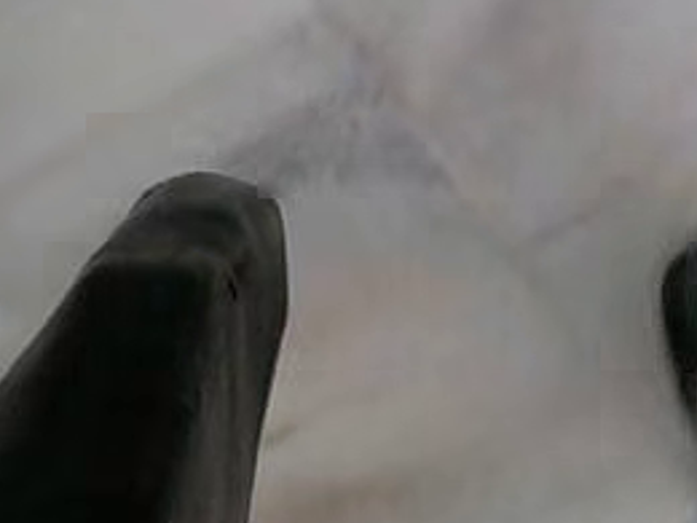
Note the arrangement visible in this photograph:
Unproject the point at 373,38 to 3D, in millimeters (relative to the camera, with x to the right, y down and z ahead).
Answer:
(16, -132, 641)

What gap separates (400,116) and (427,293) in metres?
0.107

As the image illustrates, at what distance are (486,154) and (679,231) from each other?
0.398 feet

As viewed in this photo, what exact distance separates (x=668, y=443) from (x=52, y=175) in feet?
1.351

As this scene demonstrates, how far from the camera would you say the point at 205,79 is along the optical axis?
666 millimetres

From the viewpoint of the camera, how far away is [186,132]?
2.214ft

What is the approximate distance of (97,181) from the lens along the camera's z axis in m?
0.692

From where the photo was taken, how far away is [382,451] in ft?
2.243

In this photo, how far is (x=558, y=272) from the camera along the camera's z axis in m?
0.642

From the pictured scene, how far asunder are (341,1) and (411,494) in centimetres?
30.3

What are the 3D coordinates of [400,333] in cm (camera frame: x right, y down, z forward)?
(3.3, 4.3, 66.8)

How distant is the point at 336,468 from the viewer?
69.2cm

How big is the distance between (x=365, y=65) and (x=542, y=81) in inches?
4.15

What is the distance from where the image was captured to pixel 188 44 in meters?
0.664

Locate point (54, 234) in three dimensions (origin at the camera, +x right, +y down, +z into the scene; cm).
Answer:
(-18.3, -1.8, 70.5)

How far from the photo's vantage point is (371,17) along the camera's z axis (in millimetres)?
639

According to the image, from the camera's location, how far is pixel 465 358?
2.173 feet

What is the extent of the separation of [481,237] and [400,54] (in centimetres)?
11.8
